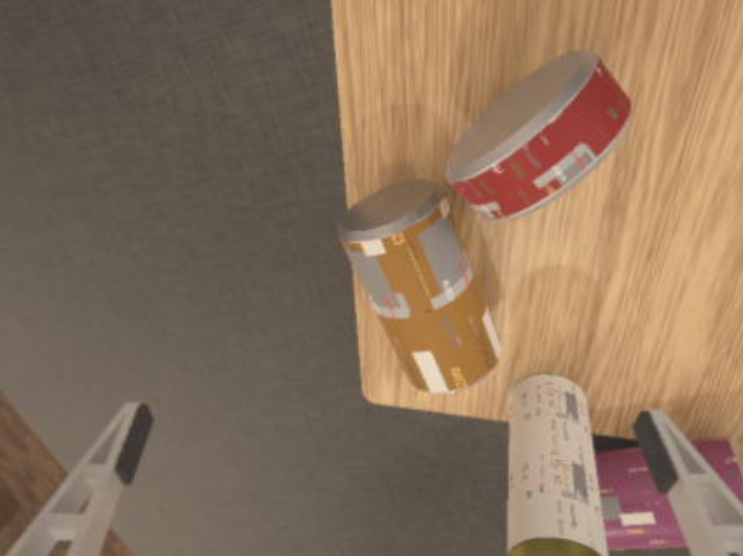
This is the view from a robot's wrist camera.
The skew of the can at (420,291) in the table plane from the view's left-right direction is 67°.
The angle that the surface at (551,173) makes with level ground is 7°.
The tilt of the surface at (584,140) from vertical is 58°.
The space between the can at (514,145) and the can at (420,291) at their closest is 1.4cm.
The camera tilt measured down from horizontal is 54°.
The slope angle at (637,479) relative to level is 73°.
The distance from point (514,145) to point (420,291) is 10.3cm.
